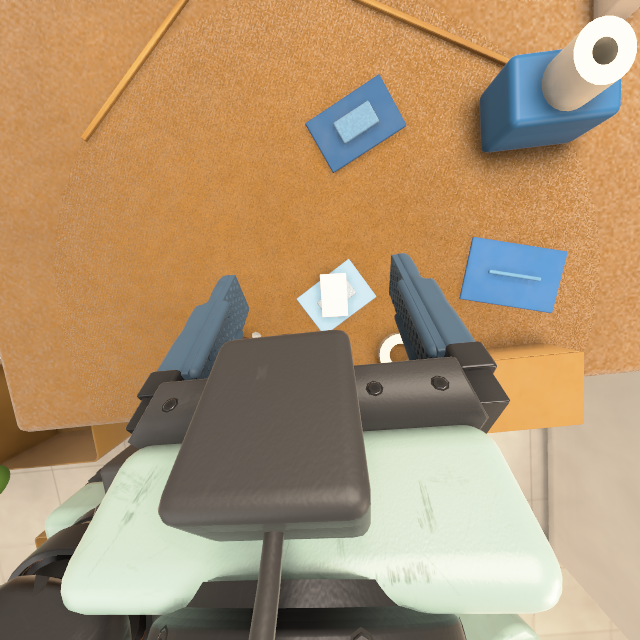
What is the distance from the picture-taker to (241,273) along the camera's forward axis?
0.518 meters

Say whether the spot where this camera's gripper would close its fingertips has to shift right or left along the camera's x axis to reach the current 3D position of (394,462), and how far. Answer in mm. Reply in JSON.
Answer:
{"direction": "right", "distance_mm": 20}

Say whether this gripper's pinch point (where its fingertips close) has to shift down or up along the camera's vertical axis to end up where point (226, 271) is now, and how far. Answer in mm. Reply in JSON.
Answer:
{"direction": "up", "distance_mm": 80}

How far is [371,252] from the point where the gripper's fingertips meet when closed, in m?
0.389

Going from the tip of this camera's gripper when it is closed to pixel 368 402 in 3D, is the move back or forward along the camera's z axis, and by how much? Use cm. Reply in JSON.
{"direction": "back", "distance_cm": 9.1}

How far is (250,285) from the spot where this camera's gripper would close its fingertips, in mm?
395

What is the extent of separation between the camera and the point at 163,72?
47.9 cm

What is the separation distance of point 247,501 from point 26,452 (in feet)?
6.327

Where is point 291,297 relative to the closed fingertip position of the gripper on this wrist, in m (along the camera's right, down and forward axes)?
(-0.058, -0.025, 0.366)

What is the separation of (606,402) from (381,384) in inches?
61.00

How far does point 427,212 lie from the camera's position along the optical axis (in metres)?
0.500

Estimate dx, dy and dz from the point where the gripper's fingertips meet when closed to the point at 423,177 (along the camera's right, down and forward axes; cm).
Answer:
(21.4, -26.6, 33.7)

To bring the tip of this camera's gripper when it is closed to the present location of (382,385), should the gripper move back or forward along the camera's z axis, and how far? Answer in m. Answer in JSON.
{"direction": "back", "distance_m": 0.088}

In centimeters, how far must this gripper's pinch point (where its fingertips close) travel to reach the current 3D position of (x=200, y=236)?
45.9

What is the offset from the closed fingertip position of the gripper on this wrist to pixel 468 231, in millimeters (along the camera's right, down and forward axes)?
(311, -160, 347)

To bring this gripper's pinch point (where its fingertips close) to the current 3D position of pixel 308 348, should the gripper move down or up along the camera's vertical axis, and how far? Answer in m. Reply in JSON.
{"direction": "down", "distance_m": 0.030}

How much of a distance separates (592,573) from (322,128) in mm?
2149

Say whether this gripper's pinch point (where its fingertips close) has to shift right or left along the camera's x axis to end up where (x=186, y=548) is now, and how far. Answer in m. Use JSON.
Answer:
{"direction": "left", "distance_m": 0.022}

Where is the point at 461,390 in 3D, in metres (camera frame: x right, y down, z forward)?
(0.037, 0.019, 0.064)

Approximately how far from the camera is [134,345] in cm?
53.7
